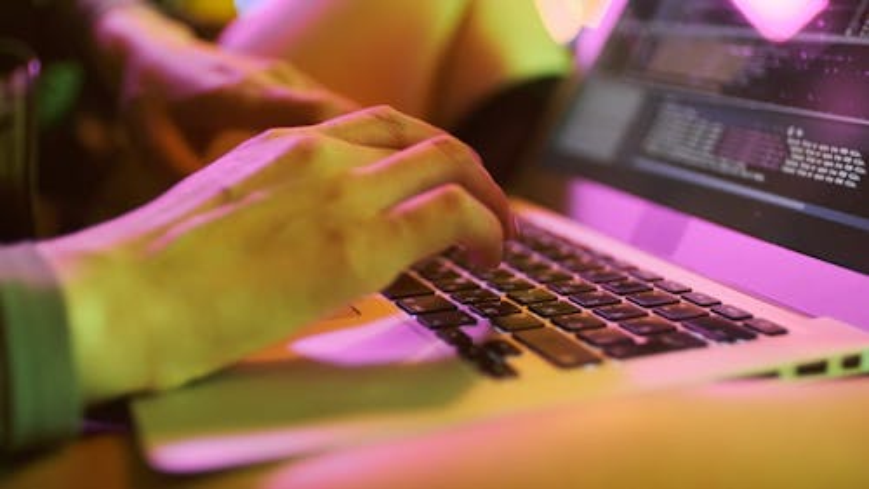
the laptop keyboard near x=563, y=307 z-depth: 0.46 meters
